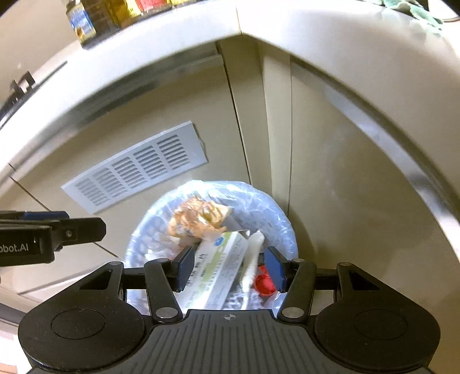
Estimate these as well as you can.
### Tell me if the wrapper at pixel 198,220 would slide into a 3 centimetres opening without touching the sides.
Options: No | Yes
No

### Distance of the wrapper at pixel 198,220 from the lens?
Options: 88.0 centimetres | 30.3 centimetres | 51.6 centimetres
30.3 centimetres

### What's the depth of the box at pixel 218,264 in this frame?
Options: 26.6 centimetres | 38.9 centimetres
26.6 centimetres

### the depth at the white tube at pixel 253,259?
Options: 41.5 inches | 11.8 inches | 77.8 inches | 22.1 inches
11.8 inches

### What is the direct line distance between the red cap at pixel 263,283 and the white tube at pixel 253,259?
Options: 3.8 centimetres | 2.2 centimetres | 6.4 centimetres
3.8 centimetres

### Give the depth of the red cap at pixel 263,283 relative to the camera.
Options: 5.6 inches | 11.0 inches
11.0 inches

